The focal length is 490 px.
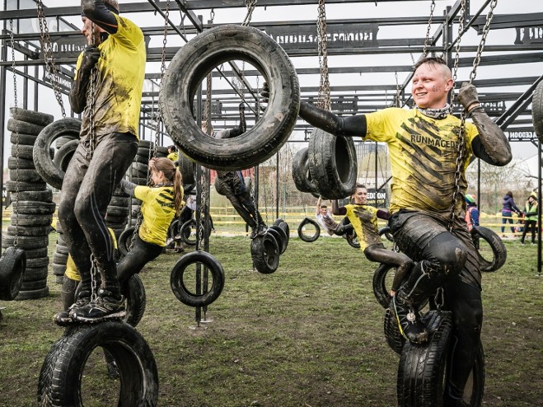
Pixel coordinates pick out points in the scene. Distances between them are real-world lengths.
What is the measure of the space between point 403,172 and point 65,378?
2473 millimetres

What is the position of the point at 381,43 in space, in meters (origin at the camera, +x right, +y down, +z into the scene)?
(1.86, -2.73, 8.29)

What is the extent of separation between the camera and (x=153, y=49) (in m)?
9.76

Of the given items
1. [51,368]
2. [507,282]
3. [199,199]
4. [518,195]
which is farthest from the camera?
[518,195]

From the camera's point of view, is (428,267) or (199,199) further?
(199,199)

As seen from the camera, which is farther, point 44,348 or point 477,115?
point 44,348

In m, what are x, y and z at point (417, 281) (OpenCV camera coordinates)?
(0.90, 0.48, 3.04)

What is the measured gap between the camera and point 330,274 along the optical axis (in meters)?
10.5

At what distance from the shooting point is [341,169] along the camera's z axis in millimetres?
4671

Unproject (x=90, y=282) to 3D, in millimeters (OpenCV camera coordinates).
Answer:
(-1276, 553, 3381)

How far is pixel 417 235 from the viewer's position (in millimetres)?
3155

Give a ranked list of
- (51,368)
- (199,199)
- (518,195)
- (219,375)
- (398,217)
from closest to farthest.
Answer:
(51,368) < (398,217) < (219,375) < (199,199) < (518,195)

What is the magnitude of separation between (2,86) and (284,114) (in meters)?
6.97

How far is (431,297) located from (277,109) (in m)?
1.61

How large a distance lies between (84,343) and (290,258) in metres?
10.4

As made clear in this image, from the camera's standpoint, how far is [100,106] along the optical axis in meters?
3.35

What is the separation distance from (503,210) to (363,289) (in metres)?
13.9

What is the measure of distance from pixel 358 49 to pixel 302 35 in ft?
3.32

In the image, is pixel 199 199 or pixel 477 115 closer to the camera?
pixel 477 115

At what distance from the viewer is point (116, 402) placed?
394 cm

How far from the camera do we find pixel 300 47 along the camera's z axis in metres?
8.39

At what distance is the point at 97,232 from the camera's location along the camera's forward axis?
122 inches

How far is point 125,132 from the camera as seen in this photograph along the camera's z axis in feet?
10.9
